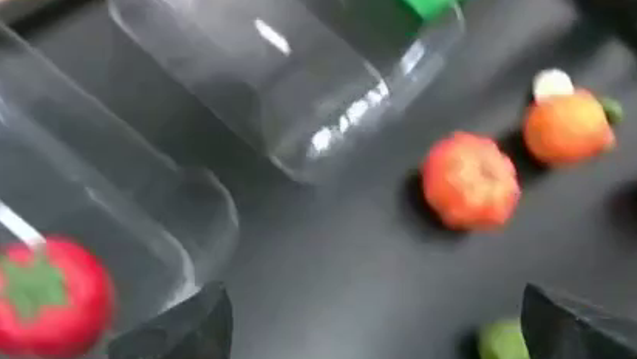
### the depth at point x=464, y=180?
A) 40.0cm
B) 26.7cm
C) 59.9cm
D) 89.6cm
A) 40.0cm

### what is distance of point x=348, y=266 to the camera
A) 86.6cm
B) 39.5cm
B) 39.5cm

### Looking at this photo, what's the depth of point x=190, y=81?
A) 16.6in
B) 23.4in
A) 16.6in

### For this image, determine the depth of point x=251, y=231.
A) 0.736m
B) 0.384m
B) 0.384m

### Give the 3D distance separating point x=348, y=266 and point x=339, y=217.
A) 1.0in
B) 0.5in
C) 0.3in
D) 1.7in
D) 1.7in

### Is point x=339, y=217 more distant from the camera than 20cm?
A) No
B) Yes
B) Yes

